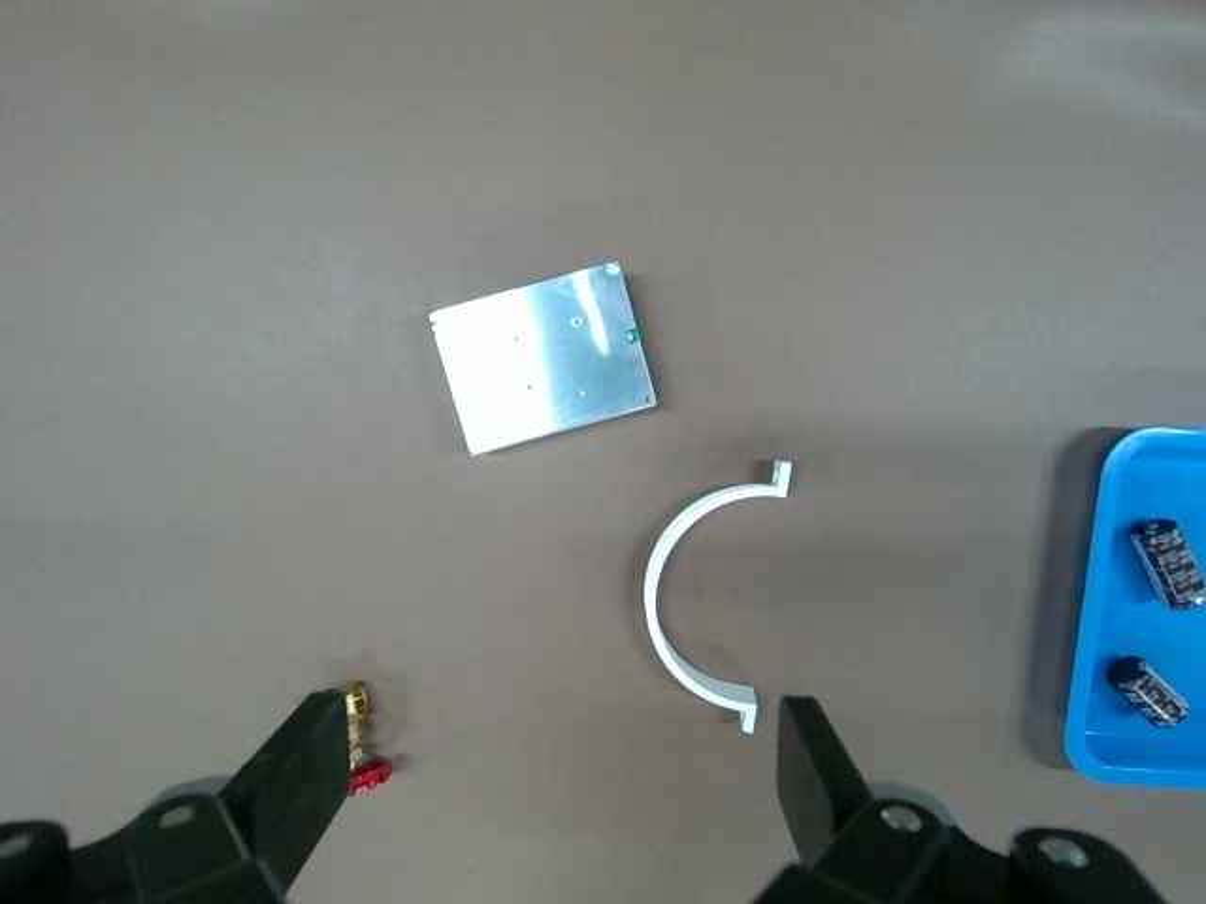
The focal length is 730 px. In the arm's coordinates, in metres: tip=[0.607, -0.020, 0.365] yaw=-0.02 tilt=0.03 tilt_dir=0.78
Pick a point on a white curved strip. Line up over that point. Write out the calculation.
White curved strip: at (730, 695)
Where the gripper would land: (586, 510)
Error right in the image ~ 0.103 m
Error up in the image ~ -0.136 m
Image right, in the arm's axes = (cos(yaw), sin(yaw)) = (cos(-0.02), sin(-0.02)) = (1.000, -0.020)
Image up, in the arm's axes = (-sin(yaw), cos(yaw)) = (0.020, 1.000)
Move = error right * image right + error up * image up = 0.103 * (1.000, -0.020) + (-0.136) * (0.020, 1.000) = (0.100, -0.138) m
New position = tip + move = (0.607, -0.020) + (0.100, -0.138) = (0.707, -0.158) m
Distance to move = sqrt(0.100**2 + (-0.138)**2) = 0.170 m
Already lined up (within 0.02 m)? 0.170 >= 0.02, so no
